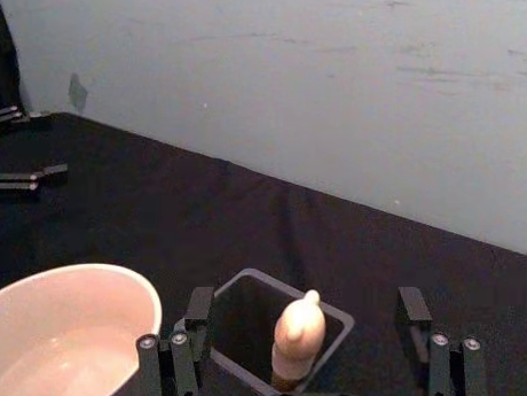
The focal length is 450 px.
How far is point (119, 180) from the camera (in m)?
0.591
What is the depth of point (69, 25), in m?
0.754
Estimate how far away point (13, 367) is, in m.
0.296
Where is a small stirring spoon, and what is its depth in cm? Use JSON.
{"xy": [298, 335], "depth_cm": 14.8}
